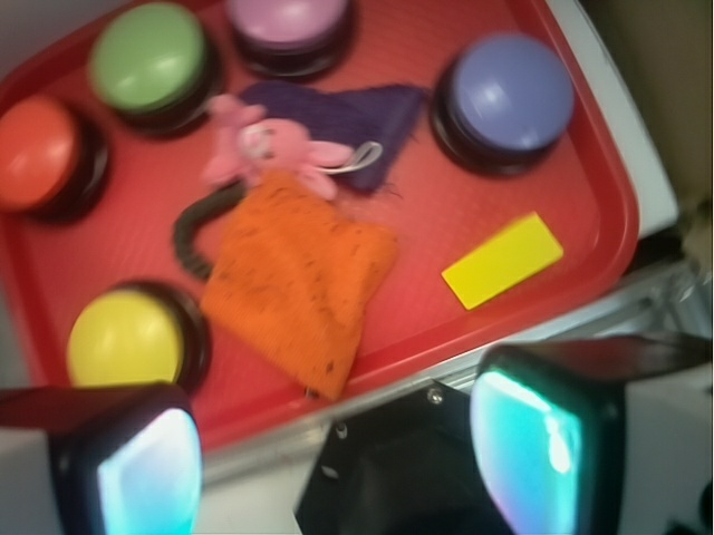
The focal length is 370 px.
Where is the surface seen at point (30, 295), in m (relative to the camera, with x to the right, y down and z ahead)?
(-0.214, 0.016, 0.240)

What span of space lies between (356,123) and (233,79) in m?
0.093

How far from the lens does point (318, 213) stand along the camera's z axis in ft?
0.708

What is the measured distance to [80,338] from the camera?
0.682 ft

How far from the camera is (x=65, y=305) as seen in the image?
0.244 metres

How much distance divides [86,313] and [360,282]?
163 mm

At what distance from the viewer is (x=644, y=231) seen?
0.237 m

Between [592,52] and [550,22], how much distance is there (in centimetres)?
4.3

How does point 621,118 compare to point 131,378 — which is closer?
point 131,378

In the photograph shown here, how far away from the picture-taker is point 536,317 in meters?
0.220

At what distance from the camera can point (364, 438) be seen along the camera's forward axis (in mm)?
217

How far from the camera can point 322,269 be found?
0.695 ft

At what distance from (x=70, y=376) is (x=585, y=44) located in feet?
1.413

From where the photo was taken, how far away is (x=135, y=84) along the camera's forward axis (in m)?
0.216

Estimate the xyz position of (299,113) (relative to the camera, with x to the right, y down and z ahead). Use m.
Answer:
(-0.025, -0.099, 0.227)

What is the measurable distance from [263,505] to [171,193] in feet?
0.715

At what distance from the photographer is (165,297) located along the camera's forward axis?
224 millimetres

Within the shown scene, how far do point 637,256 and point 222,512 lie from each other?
32.9 cm

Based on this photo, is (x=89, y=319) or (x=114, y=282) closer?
(x=89, y=319)

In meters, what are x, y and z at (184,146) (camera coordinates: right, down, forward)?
(-0.104, -0.085, 0.244)

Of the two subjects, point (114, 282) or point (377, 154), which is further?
point (114, 282)
